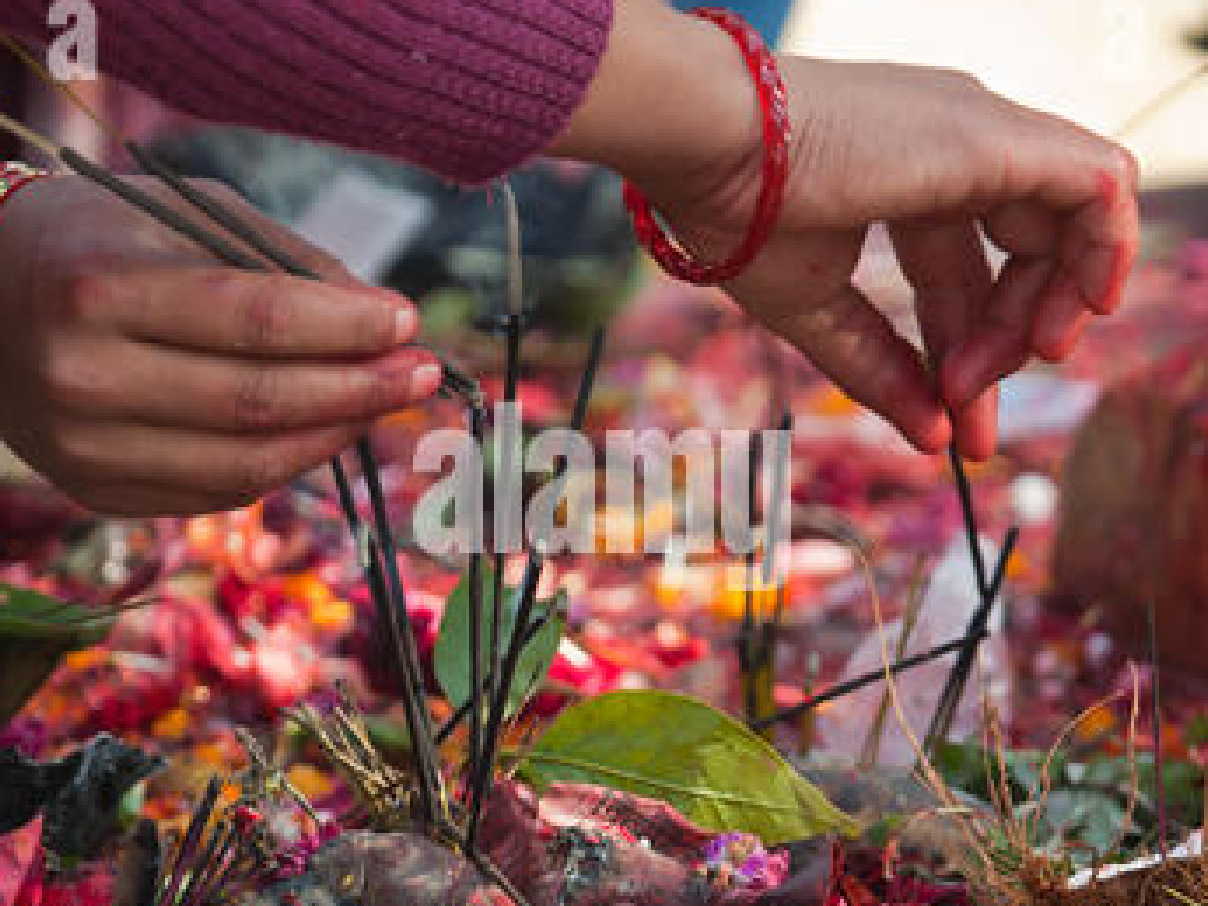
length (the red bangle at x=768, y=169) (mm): 61
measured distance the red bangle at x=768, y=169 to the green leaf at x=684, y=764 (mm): 151
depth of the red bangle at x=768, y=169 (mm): 623
